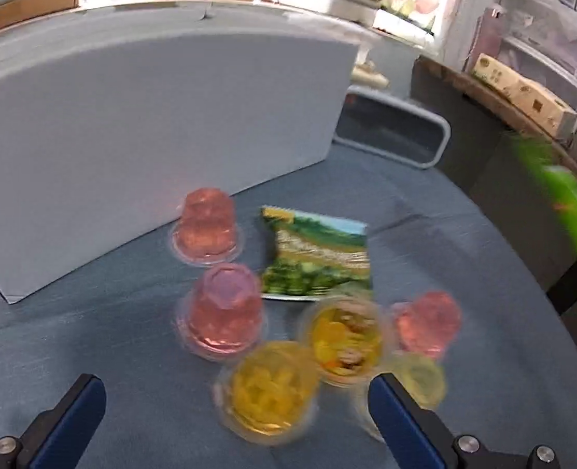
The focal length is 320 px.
Which is closest to the camera between the yellow cup located at <271, 394> and the white box located at <141, 132>?
Answer: Should be the yellow cup.
Could you check which is nearer to the camera, the surface at <203, 174> or the surface at <98, 167>?
Answer: The surface at <98, 167> is closer to the camera.
What's the as-the-crow-flies distance from the yellow cup located at <271, 394> to the white box located at <141, 132>?
Answer: approx 0.135 m
Need depth of the surface at <193, 127> from the camera.
Answer: Roughly 0.164 m.
Compute the depth of the surface at <306, 355> in camera coordinates.
Answer: 0.128 m from the camera.
Compared with the surface at <150, 454>, is the surface at <70, 166> closer to the camera?
Answer: no
What's the range from the camera to the surface at <119, 395>?
Answer: The depth is 0.113 m.
